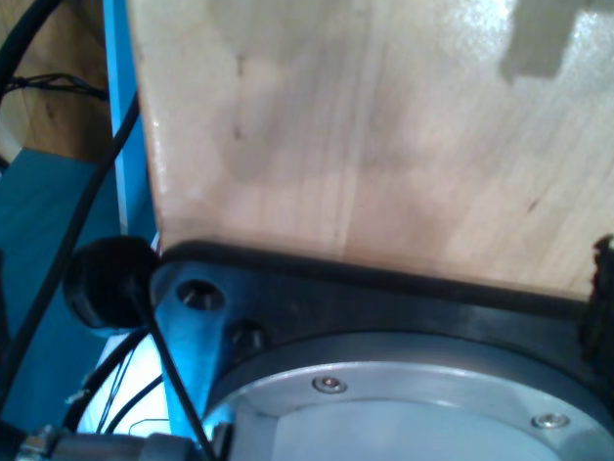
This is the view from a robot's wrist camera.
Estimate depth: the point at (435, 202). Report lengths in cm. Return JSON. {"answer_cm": 12}
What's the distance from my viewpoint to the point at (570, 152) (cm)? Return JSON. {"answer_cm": 11}
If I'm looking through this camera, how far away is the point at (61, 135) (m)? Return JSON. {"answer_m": 1.28}
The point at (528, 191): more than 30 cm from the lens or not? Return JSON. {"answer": false}
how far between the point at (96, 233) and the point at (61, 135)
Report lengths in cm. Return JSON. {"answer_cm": 25}
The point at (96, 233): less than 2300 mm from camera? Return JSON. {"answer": true}
